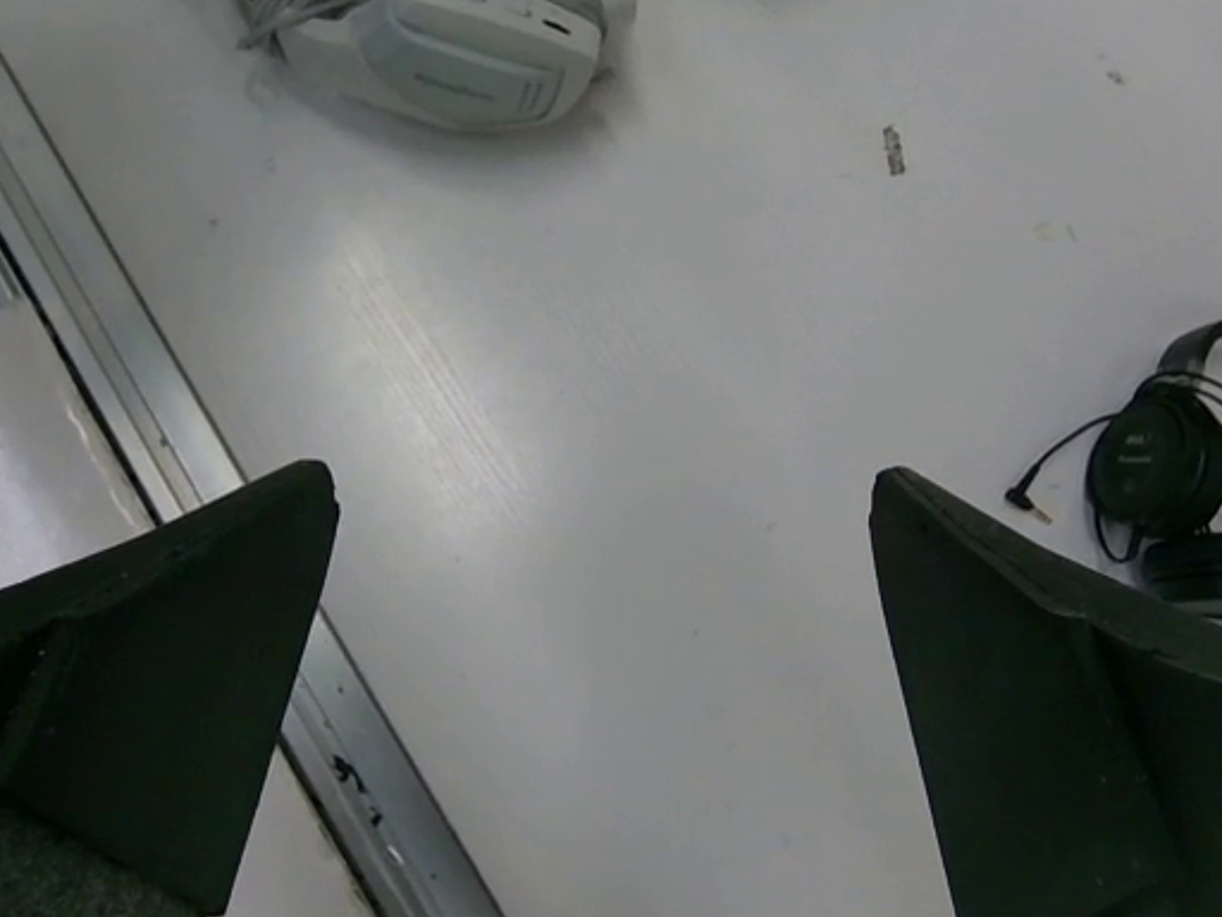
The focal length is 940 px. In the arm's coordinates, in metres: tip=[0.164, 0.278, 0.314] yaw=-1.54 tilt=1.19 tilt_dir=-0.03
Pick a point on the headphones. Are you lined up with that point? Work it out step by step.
Headphones: pixel (447, 32)
Spot straight below the gripper: (525, 606)
Error right in the picture ≈ -0.048 m
Error up in the picture ≈ 0.239 m
Picture right, in the arm's axes = (cos(yaw), sin(yaw)) = (cos(-1.54), sin(-1.54)) = (0.031, -1.000)
Picture up, in the arm's axes = (-sin(yaw), cos(yaw)) = (1.000, 0.031)
Move = error right × picture right + error up × picture up = -0.048 × (0.031, -1.000) + 0.239 × (1.000, 0.031) = (0.238, 0.055) m
Target = tip + move = (0.164, 0.278) + (0.238, 0.055) = (0.402, 0.333) m
Distance to move = √(0.238² + 0.055²) = 0.244 m
Lined up (within 0.02 m)? 0.244 ≥ 0.02, so no
